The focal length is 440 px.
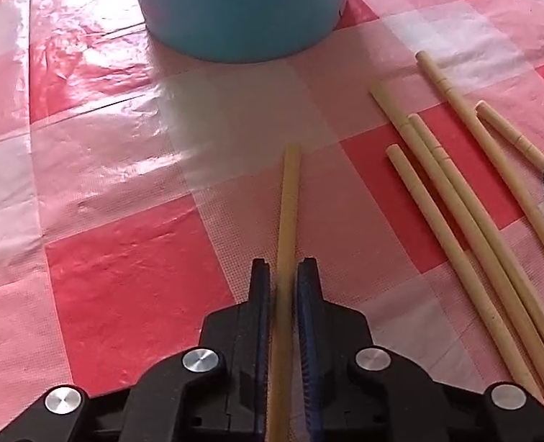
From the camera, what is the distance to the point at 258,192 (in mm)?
148

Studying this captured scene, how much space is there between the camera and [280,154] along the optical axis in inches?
6.08

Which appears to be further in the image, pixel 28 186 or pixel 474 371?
pixel 28 186

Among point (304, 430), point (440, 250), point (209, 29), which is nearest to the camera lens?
point (304, 430)

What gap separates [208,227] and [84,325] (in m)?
0.051

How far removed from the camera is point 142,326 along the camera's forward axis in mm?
127

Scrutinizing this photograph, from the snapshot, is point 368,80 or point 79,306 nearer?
point 79,306

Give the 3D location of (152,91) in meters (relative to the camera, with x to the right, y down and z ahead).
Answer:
(-0.048, -0.051, 0.168)

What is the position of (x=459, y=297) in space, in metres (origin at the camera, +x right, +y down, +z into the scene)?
(0.058, 0.025, 0.130)

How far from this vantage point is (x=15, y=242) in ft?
0.450

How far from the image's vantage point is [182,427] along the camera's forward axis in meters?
0.065

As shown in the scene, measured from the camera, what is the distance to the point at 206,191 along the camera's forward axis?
0.148 metres

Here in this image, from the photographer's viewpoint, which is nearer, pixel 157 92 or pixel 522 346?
pixel 522 346

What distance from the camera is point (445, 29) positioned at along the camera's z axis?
18.5cm

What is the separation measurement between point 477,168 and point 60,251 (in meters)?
0.150

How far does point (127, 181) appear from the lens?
149 millimetres

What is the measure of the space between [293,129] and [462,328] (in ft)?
0.298

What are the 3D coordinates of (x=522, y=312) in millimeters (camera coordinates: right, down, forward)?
(79, 32, 124)

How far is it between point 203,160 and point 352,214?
5.5cm

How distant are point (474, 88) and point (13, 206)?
0.625 feet

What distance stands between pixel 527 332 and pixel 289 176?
0.095m

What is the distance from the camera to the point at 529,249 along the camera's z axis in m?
0.136

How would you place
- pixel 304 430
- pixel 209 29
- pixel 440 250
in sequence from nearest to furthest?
pixel 304 430
pixel 440 250
pixel 209 29
